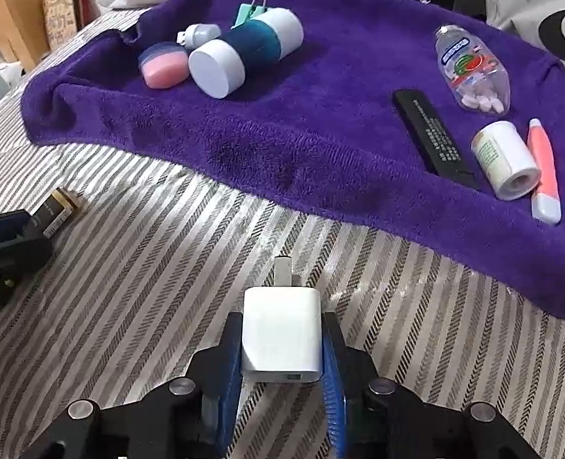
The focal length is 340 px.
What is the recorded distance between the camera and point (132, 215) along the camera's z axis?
6.14 inches

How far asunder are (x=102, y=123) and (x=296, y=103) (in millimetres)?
116

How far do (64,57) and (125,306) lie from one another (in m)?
0.32

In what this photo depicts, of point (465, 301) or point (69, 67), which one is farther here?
point (69, 67)

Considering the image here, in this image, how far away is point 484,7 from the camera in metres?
0.26

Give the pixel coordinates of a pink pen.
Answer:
(544, 167)

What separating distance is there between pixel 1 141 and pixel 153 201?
0.20m

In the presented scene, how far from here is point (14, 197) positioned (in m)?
0.17

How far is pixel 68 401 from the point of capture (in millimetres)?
107

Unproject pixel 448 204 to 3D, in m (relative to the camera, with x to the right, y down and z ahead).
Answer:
(0.060, -0.009, 0.110)

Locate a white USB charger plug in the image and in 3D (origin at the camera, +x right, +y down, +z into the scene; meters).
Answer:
(282, 336), at (0.000, 0.032, 0.098)

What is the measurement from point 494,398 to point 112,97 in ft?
0.75

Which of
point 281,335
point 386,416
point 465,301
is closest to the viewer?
point 386,416

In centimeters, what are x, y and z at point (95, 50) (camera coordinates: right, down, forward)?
(-13.5, -13.1, 19.0)

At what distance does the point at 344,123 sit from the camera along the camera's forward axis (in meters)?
0.17

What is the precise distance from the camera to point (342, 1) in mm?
232

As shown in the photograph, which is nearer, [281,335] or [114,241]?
[281,335]

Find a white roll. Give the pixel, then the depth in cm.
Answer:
(505, 159), 12.9 cm

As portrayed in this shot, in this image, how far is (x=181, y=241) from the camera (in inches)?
5.77

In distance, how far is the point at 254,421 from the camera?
10.5 centimetres
